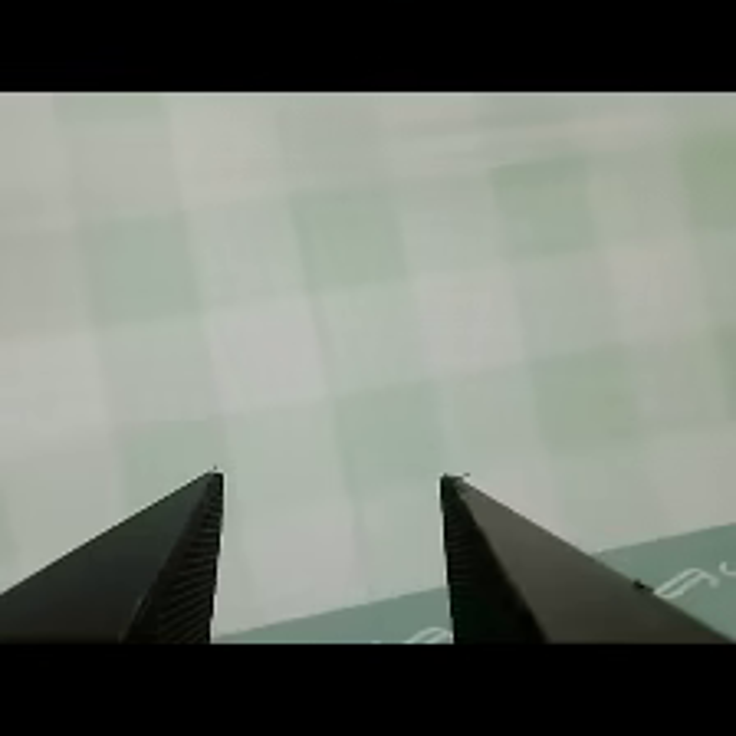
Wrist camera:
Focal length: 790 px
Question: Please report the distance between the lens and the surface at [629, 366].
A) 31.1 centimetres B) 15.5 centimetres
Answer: A)

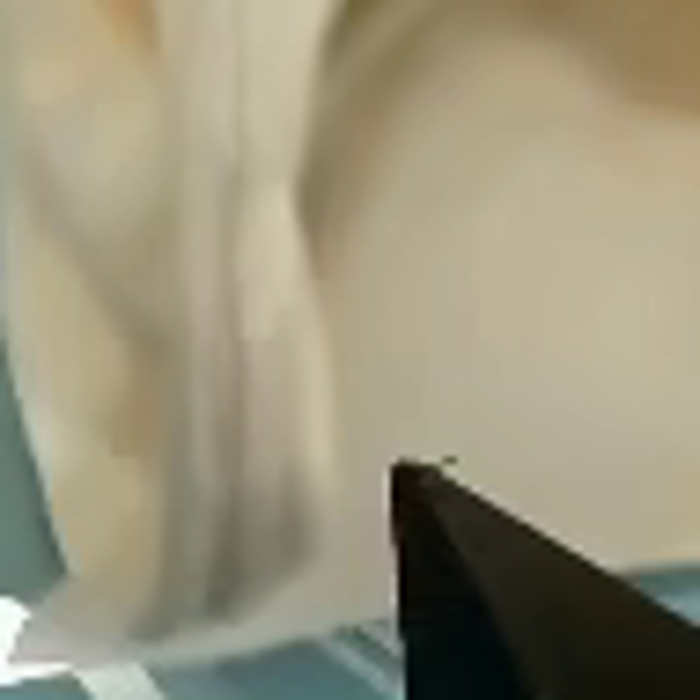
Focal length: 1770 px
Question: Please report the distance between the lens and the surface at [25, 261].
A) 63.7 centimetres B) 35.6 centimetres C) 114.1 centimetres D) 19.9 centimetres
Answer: D)

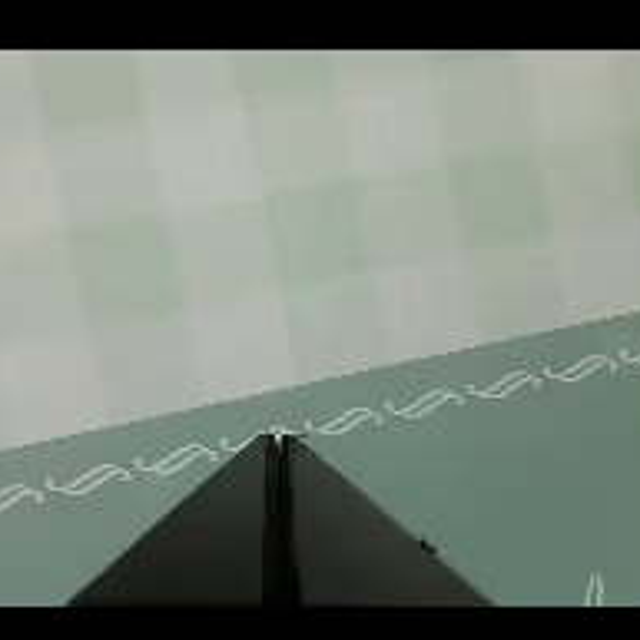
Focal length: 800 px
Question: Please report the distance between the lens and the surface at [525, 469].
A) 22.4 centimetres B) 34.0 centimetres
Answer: B)

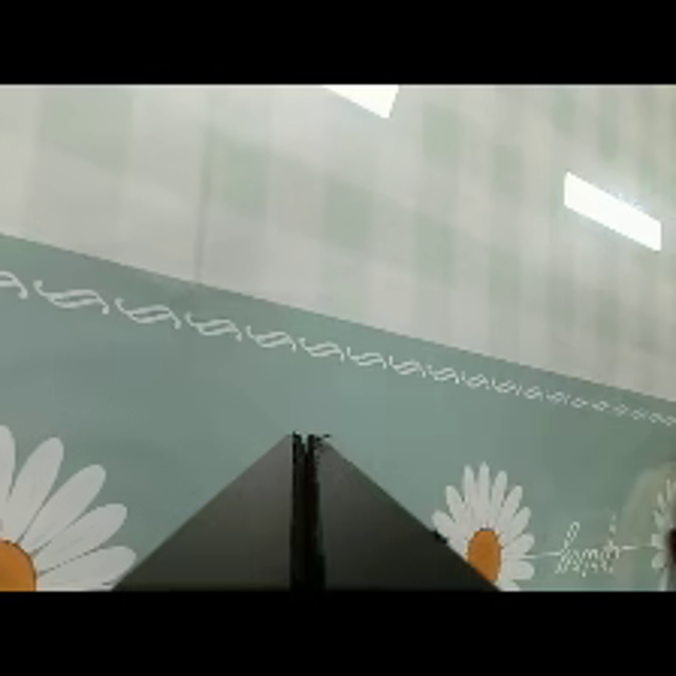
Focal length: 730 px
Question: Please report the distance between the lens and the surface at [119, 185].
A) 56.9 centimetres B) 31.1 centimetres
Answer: B)

